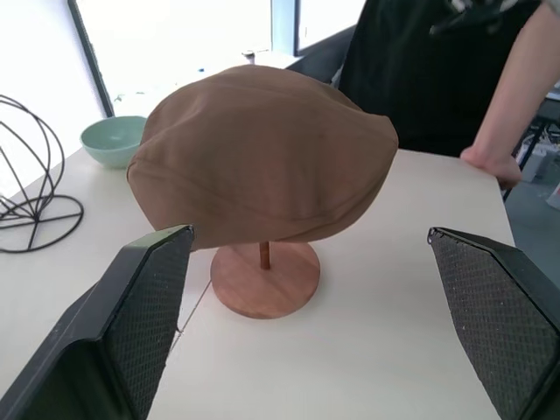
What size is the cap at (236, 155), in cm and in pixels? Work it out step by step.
Real size: about 20.7 cm
Endpoints: (130, 163), (397, 145)
Size in pixels = sqrt((397 - 130)^2 + (163 - 145)^2) = 268 px
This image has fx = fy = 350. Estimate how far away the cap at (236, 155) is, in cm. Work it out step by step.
Distance = focal length * real size / size in pixels = 350 * 20.7 / 268 = 27.0 cm
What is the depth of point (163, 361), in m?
0.080
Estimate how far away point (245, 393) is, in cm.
32.6
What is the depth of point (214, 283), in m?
0.413
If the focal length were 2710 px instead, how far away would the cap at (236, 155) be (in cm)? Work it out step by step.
Distance = focal length * real size / size in pixels = 2710 * 20.7 / 268 = 209.3 cm
